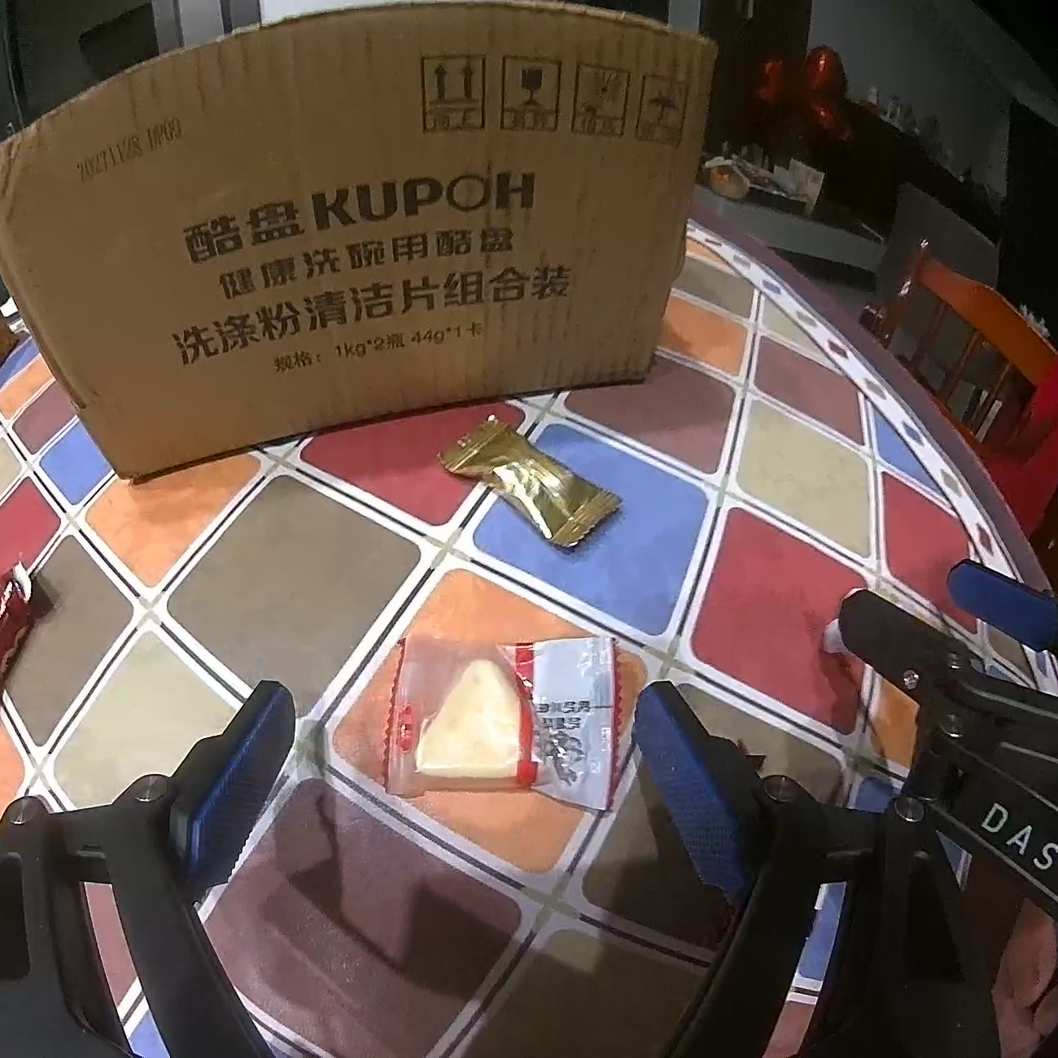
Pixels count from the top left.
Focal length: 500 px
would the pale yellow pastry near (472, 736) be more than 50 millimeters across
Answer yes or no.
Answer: no
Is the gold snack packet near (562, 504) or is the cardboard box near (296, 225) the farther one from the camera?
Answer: the gold snack packet
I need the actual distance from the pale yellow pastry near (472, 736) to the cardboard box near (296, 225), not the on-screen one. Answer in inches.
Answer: 5.7 inches
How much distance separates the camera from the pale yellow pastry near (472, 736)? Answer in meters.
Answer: 0.116 meters
